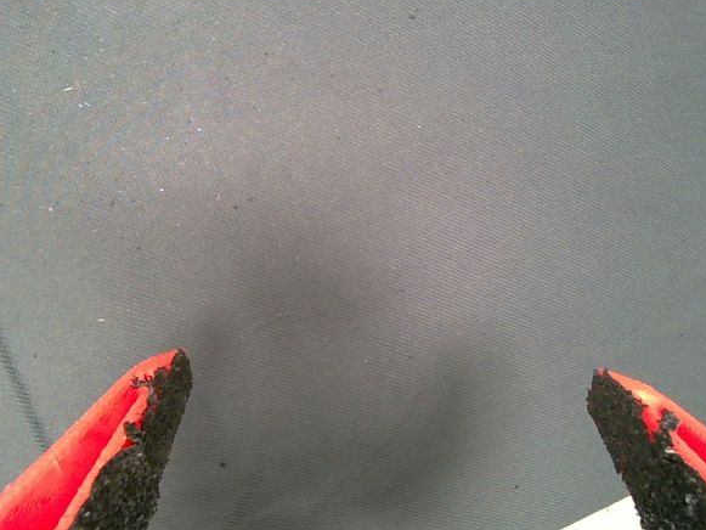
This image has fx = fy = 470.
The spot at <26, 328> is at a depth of 13.0 cm.
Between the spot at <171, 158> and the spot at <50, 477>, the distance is 9.4 cm.
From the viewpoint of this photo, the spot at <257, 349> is 14.8 cm away.
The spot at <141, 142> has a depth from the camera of 13.4 cm.
